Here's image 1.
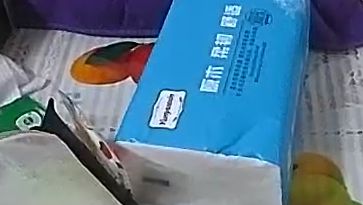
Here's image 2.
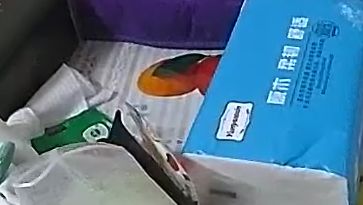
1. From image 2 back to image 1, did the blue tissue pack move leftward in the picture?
Yes.
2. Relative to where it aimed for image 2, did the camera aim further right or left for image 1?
Right.
